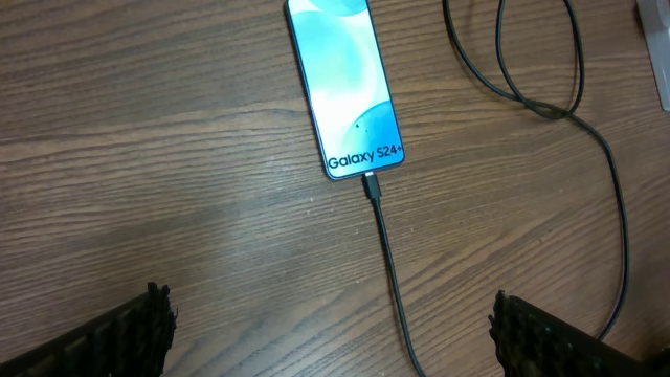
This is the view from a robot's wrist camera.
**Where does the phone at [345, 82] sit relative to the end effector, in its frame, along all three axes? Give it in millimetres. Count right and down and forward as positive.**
9, -26, 231

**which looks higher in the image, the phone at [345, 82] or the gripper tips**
the phone at [345, 82]

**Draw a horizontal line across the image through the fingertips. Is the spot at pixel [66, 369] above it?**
no

